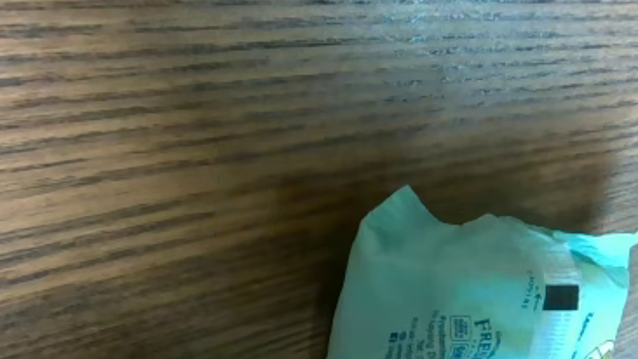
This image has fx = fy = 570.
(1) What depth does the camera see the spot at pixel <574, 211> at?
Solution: 0.139 meters
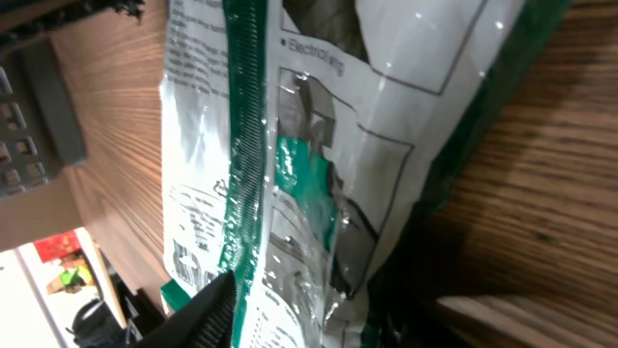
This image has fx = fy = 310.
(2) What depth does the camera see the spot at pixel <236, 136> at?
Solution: 0.110 meters
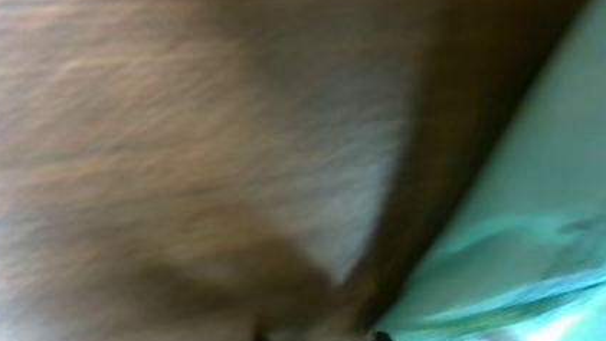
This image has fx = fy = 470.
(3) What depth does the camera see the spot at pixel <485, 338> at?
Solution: 0.094 meters
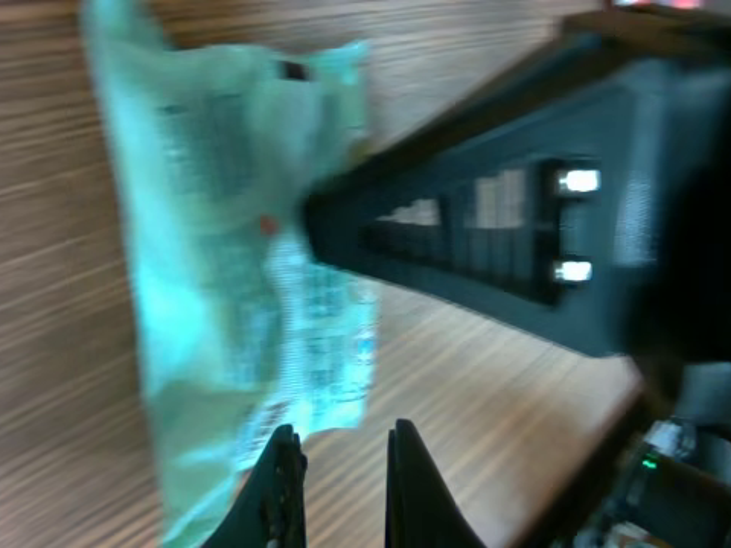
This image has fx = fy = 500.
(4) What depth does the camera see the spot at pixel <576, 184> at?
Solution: 0.102 meters
